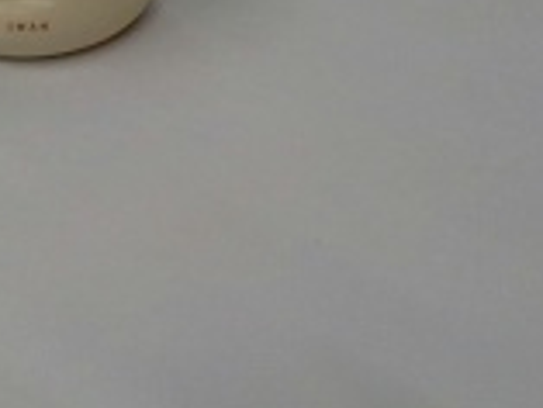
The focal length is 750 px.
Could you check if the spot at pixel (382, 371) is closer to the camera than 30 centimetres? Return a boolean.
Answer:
True
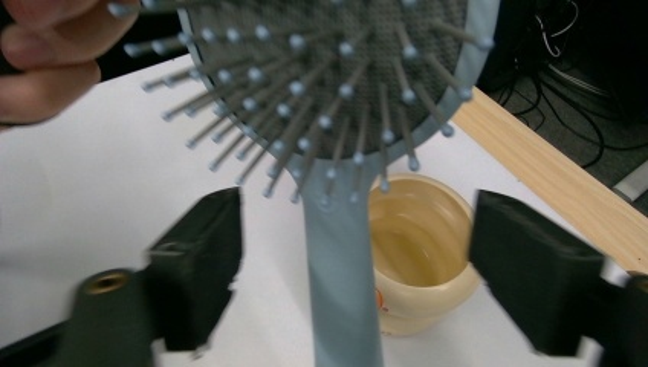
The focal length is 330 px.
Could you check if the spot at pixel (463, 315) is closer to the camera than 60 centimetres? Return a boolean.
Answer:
True
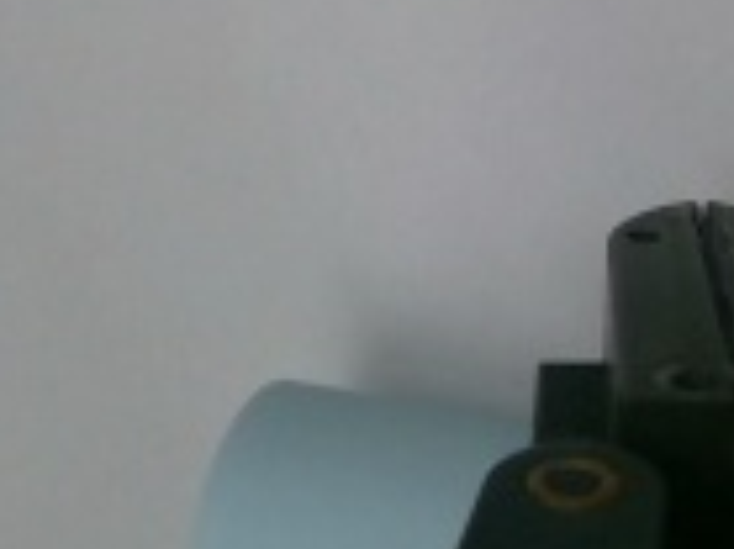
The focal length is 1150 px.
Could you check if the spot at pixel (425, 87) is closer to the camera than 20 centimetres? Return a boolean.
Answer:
True
